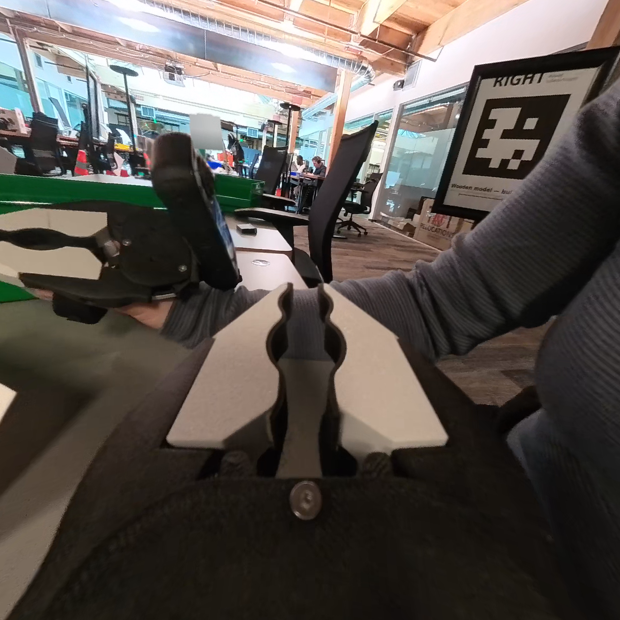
**Question:** What's the camera's distance to the framed marker sign @ (520, 135)?
**Answer:** About 59.4 centimeters

**Question:** Guess how far the office chair @ (340, 199) is from the lens.
**Answer:** About 96.7 centimeters

**Question:** Check which of pixel (3, 401) and pixel (580, 328) is farther from the camera.
**Answer:** Pixel (580, 328)

**Question:** Need the farther of pixel (360, 280) and pixel (210, 410) from the camera.
**Answer:** Pixel (360, 280)

